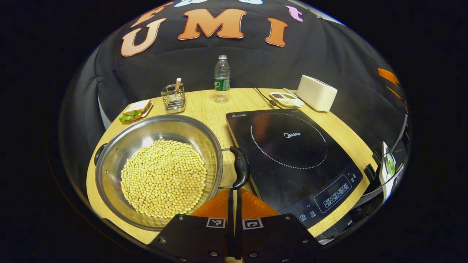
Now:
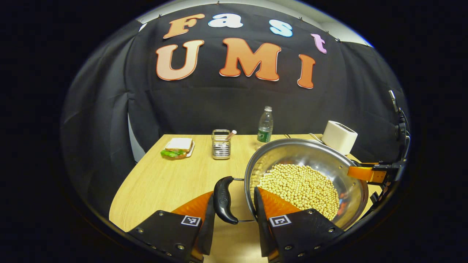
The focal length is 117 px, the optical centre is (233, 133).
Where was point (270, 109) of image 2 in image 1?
[224, 57]
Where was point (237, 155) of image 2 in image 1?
[194, 108]
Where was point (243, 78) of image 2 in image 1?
[203, 39]
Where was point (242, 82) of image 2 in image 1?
[203, 42]
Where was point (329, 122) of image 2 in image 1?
[303, 76]
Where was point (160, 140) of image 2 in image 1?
[125, 111]
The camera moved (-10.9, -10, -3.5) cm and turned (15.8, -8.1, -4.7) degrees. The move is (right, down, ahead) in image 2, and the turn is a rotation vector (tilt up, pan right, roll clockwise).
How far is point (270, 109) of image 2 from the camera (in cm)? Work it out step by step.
In image 1: (224, 57)
Lens distortion: too large to triangulate
Depth by eye ≈ 46.9 cm
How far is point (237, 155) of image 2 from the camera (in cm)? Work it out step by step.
In image 1: (194, 108)
Lens distortion: too large to triangulate
Depth by eye ≈ 49.5 cm
